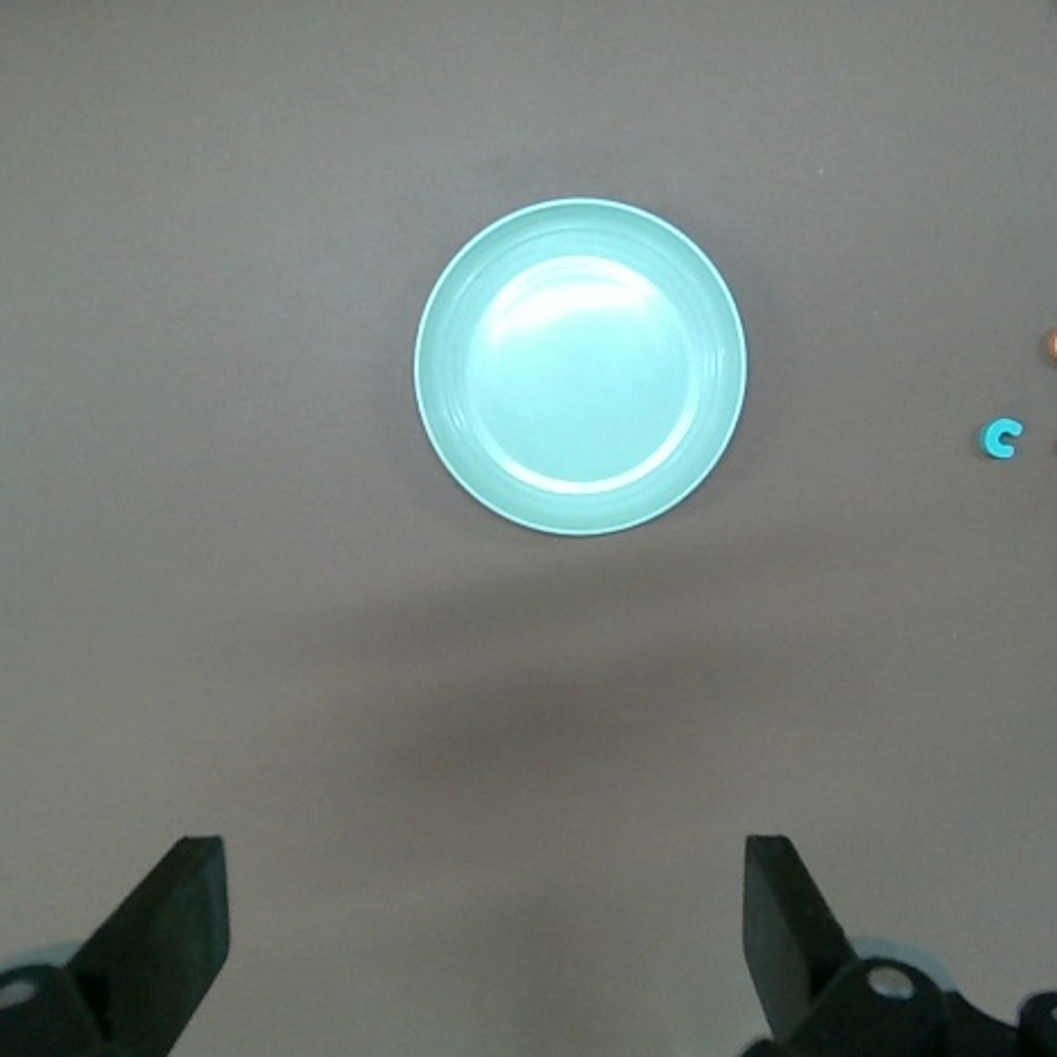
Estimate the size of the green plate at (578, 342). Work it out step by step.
Actual size ~ 19.6 cm
Edges: (580, 200), (580, 533)
Size in pixels = 533 - 200 = 333 px
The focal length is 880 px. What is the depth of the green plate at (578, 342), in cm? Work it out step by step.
Depth = focal length * actual size / size in pixels = 880 * 19.6 / 333 = 51.8 cm
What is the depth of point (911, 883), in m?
0.603
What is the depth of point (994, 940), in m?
0.610
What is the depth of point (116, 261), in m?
0.530
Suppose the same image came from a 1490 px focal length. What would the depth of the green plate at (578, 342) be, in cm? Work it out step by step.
Depth = focal length * actual size / size in pixels = 1490 * 19.6 / 333 = 87.7 cm
